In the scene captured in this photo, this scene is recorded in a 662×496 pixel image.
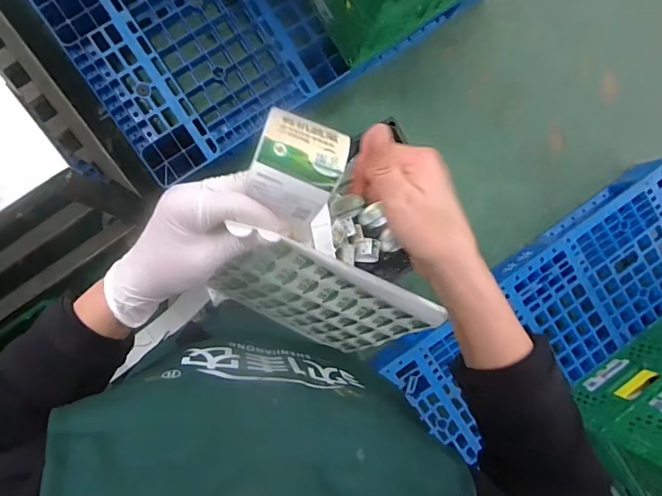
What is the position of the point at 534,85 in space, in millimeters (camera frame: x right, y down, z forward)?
(651, -514, 1492)

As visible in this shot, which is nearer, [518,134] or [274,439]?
[274,439]

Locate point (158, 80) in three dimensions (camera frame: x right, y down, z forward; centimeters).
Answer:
(-45.9, -43.7, 119.7)

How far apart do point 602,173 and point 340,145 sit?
1.76 metres

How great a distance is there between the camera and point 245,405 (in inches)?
10.45

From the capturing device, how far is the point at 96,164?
111.5cm

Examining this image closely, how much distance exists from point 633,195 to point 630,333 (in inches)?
17.32

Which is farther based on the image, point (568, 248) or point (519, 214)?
point (519, 214)

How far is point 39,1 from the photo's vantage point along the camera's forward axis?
1.14 meters

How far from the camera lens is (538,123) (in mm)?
1537

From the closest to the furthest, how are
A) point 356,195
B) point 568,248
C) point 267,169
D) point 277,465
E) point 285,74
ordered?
1. point 277,465
2. point 267,169
3. point 356,195
4. point 285,74
5. point 568,248

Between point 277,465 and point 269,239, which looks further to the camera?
point 269,239

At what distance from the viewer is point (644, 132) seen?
5.523 ft

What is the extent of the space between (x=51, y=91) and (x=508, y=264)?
1345 millimetres

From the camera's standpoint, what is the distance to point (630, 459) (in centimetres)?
107.9

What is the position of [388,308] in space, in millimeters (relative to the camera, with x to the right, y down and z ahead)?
(50, 55, 383)

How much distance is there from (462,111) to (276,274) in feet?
4.43

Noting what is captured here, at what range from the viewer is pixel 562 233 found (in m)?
1.47

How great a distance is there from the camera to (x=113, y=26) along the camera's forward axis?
1172mm

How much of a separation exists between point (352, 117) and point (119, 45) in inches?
27.10

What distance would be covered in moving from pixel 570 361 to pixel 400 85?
3.394 ft

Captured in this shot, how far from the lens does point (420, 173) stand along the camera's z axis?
0.29 meters

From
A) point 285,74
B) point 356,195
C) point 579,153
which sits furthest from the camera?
point 579,153
